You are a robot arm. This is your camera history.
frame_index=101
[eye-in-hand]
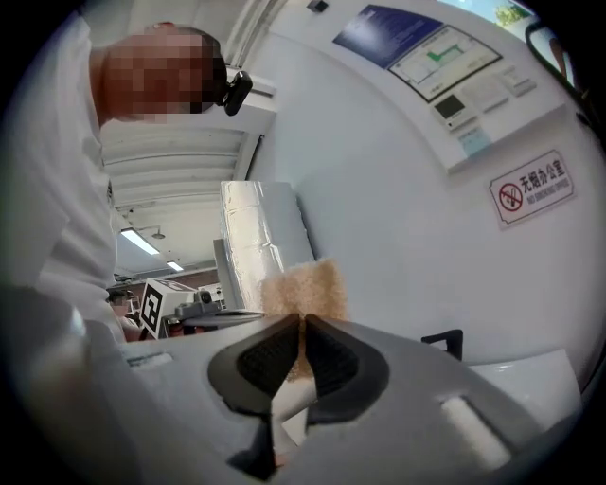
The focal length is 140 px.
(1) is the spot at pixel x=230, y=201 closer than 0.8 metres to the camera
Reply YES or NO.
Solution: YES
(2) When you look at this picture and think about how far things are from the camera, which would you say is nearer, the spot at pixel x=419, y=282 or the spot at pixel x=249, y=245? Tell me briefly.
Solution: The spot at pixel x=419, y=282, by the look of it.
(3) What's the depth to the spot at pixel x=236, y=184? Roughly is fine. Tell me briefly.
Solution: Roughly 0.61 metres.
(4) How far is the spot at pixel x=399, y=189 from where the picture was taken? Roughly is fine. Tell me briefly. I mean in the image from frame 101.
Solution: Somewhere near 0.38 metres.
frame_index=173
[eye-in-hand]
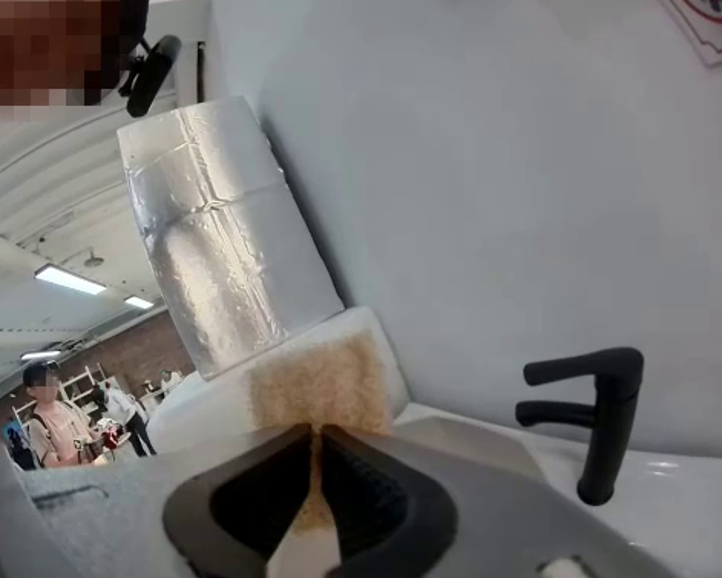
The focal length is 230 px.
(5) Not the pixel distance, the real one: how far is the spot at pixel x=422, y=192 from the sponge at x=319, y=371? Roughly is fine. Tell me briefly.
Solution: Just about 0.31 metres.
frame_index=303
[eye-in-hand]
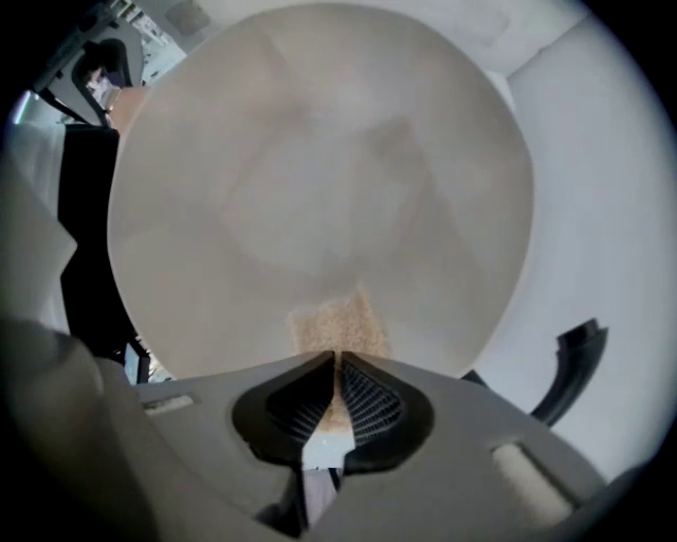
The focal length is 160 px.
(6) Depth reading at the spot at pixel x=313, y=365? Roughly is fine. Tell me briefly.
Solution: Close to 0.08 metres.
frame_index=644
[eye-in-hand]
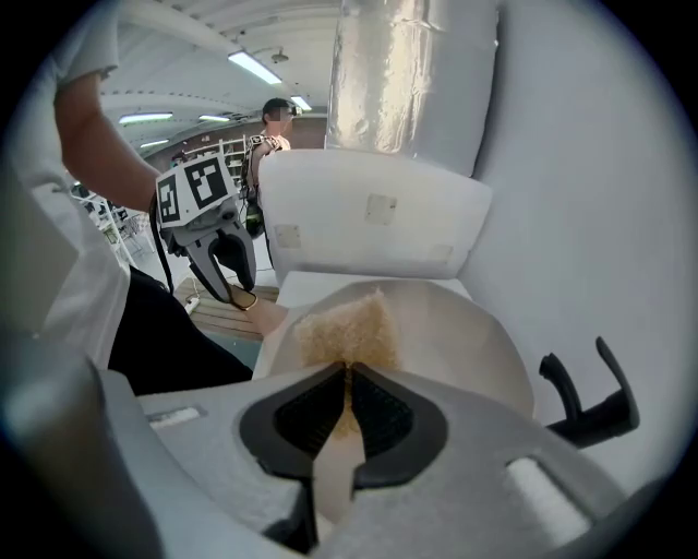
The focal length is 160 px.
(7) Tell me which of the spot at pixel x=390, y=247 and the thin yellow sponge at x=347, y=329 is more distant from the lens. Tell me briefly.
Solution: The more distant is the spot at pixel x=390, y=247.
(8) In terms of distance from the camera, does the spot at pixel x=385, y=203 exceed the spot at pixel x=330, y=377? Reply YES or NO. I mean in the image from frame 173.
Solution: YES
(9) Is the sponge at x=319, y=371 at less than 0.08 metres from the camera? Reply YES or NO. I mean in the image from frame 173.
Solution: NO
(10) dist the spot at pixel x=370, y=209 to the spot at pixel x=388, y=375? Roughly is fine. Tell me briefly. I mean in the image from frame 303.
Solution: Looks like 0.12 metres.
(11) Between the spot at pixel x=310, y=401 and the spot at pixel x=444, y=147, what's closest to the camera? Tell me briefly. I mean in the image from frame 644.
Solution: The nearer one is the spot at pixel x=310, y=401.
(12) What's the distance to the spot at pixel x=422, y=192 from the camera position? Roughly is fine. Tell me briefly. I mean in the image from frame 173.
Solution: Close to 0.33 metres.
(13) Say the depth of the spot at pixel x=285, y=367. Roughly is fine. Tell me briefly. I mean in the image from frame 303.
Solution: Looks like 0.08 metres.
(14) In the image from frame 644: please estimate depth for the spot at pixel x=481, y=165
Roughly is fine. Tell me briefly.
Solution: Roughly 0.30 metres.
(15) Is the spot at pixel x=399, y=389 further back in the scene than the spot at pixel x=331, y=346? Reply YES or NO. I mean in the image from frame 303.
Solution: NO
